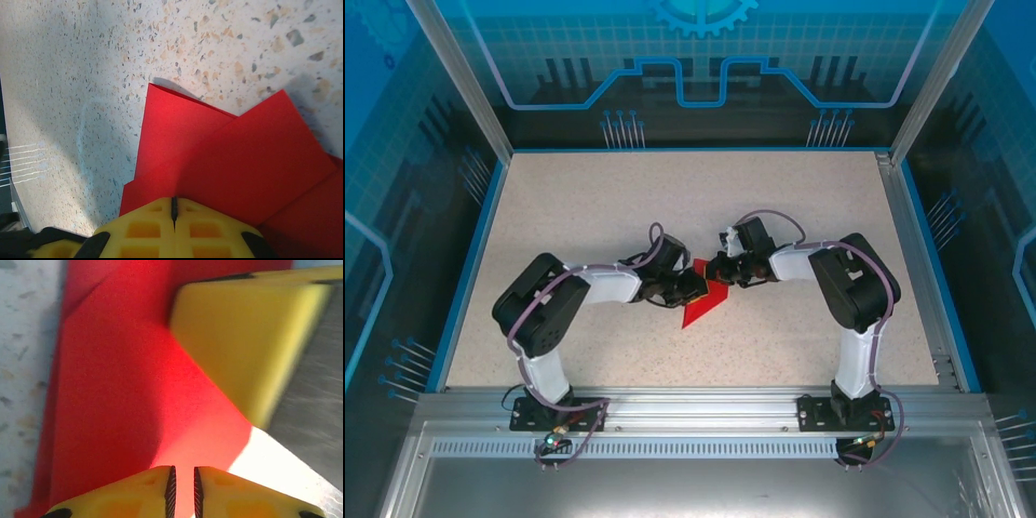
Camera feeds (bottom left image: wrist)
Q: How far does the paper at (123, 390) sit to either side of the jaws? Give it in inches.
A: left by 0.7 in
